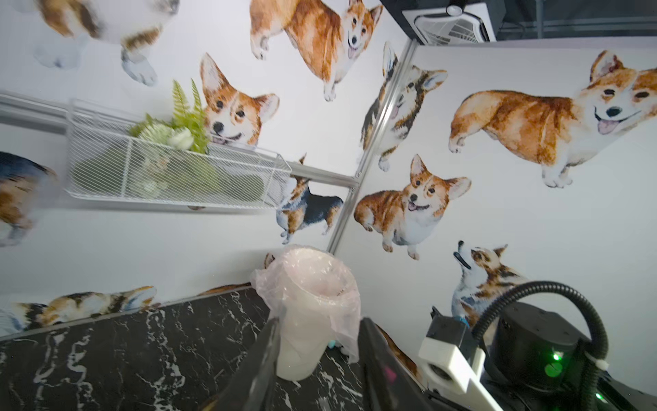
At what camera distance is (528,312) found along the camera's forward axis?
24.1 cm

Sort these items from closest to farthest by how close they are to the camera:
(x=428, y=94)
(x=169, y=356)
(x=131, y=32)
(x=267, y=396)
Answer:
(x=267, y=396)
(x=131, y=32)
(x=169, y=356)
(x=428, y=94)

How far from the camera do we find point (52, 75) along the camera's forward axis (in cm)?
37.5

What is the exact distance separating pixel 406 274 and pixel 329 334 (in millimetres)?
457

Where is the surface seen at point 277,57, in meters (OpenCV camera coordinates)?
(-0.112, -0.339, 0.580)

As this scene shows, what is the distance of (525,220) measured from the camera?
593 mm

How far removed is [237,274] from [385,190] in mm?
604

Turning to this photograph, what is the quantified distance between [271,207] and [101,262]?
0.397m

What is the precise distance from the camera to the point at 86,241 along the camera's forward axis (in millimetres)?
493

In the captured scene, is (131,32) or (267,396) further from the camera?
(131,32)

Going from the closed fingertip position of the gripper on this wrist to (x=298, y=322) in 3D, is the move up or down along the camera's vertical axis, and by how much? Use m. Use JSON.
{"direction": "down", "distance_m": 0.174}

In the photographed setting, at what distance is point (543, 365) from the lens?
210mm

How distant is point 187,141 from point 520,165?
78.8 cm

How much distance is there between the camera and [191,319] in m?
0.600

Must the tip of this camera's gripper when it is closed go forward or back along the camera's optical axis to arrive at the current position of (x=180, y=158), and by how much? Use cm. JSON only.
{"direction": "forward", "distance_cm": 31.3}

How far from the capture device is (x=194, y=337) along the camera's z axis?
0.561m

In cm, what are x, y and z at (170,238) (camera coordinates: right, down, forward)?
(-39.3, 9.2, 60.0)

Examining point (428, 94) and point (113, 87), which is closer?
point (113, 87)

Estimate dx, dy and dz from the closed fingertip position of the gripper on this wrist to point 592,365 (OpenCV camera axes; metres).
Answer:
(0.249, 0.091, 0.115)

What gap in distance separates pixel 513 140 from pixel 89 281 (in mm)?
1103

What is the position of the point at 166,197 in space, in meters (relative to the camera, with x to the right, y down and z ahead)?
(-0.286, -0.006, 0.423)

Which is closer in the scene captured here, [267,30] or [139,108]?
[139,108]

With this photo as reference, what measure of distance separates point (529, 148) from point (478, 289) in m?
0.381

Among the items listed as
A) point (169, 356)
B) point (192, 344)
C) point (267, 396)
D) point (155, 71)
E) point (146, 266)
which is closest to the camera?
point (267, 396)

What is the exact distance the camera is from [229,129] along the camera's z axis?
581 mm

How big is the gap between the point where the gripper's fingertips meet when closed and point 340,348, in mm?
693

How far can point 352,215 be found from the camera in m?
0.988
